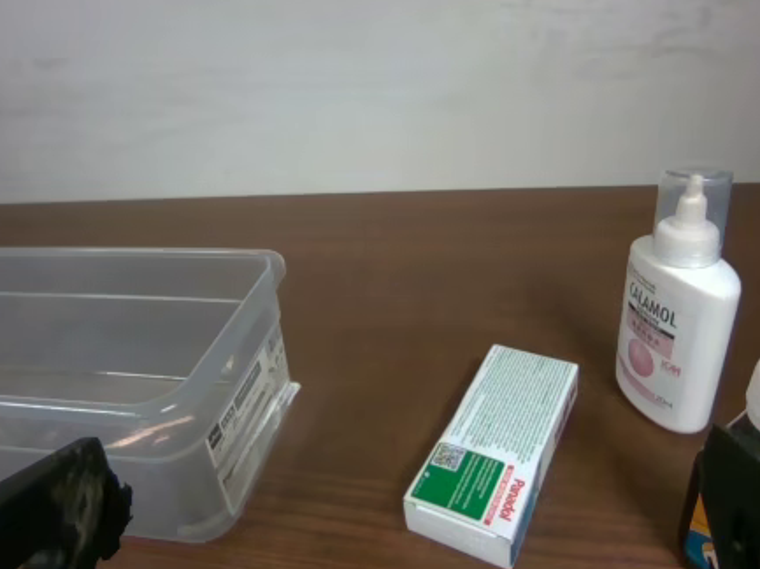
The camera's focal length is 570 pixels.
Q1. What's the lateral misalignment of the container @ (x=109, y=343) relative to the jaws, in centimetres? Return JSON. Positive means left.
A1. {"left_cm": 19.0}

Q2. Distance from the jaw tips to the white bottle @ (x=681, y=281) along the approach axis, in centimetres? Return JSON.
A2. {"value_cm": 16.7}

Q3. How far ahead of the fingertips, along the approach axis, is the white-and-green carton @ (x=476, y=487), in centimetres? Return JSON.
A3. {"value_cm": 12.3}

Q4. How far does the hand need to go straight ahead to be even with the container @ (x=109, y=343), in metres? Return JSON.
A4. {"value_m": 0.258}

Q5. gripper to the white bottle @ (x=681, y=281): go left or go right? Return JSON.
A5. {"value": "right"}

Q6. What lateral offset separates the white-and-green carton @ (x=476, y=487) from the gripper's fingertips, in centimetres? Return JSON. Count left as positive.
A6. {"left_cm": -4.2}

